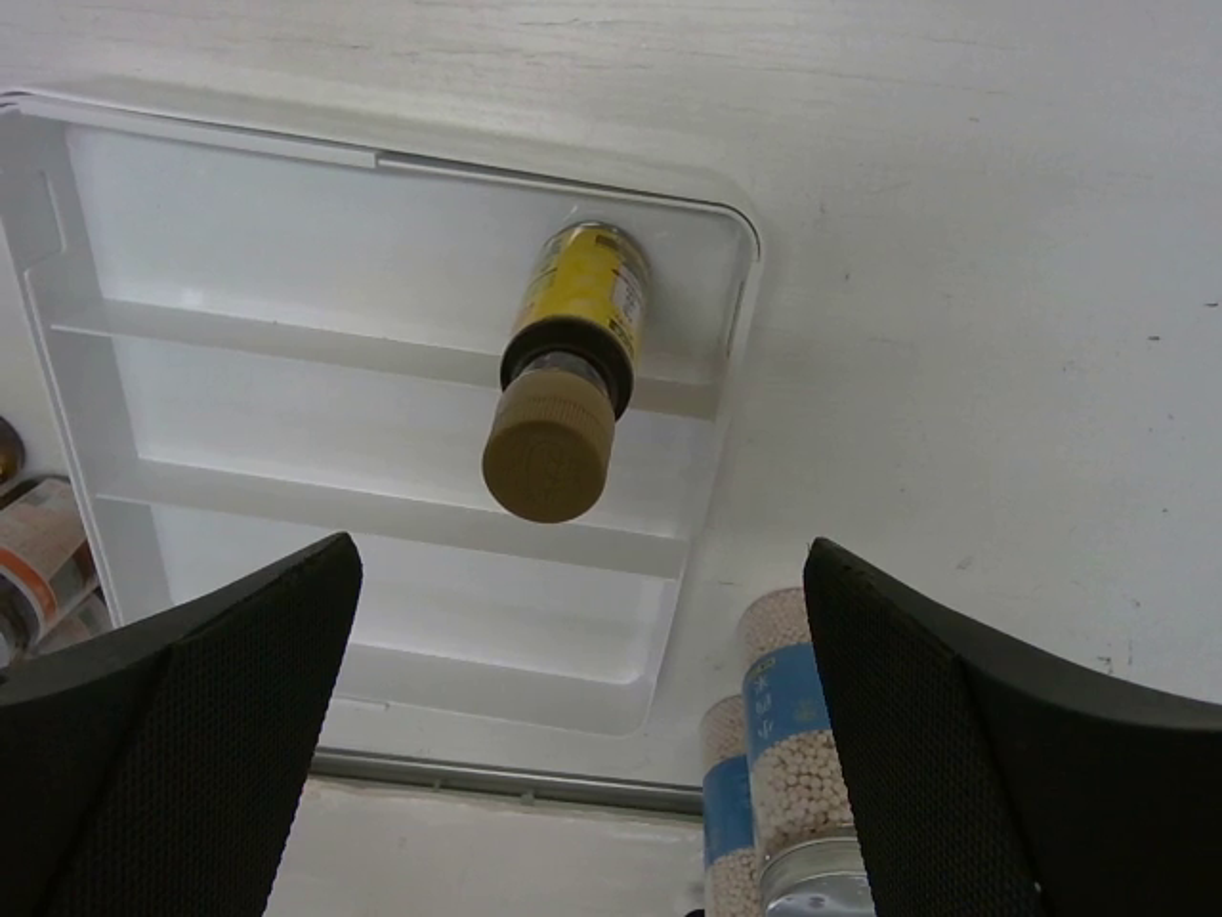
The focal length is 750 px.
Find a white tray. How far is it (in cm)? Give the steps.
Location: (270, 314)
Edge pixels: (42, 361), (716, 463)
Size in pixels = sqrt((716 - 42)^2 + (463 - 361)^2) = 682 px
True size ≈ 27.5 cm
Depth = focal length * true size / size in pixels = 750 * 27.5 / 682 = 30.2 cm
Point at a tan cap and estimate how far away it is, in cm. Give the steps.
Location: (554, 428)
Edge pixels: (528, 518), (573, 376)
Size in pixels = sqrt((573 - 528)^2 + (518 - 376)^2) = 149 px
True size ≈ 3.4 cm
Depth = focal length * true size / size in pixels = 750 * 3.4 / 149 = 17.1 cm
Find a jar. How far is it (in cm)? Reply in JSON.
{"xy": [799, 793], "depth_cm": 27.6}
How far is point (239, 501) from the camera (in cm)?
35.7
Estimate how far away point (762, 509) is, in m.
0.351
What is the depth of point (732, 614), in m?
0.384
